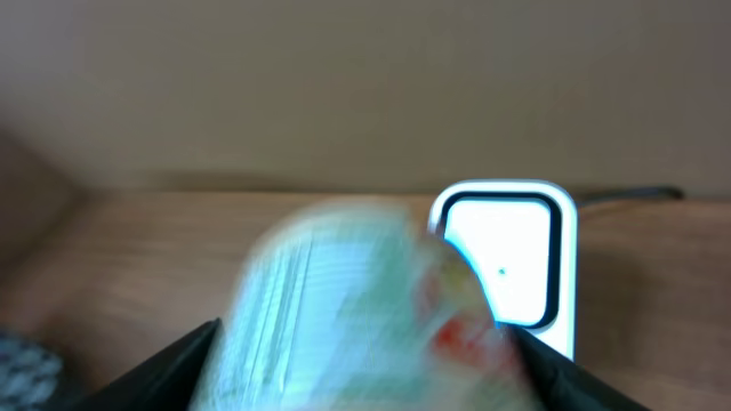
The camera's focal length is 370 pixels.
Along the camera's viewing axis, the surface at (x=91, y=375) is 0.40 metres out.
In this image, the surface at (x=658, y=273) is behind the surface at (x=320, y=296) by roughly 0.19 metres.
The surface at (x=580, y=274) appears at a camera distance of 0.28 metres.
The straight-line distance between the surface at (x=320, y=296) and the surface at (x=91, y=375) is 0.47 metres.
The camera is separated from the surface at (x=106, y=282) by 0.50 metres.
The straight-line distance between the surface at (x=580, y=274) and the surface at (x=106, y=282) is 0.56 metres.
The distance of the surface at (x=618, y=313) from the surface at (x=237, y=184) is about 0.45 metres.
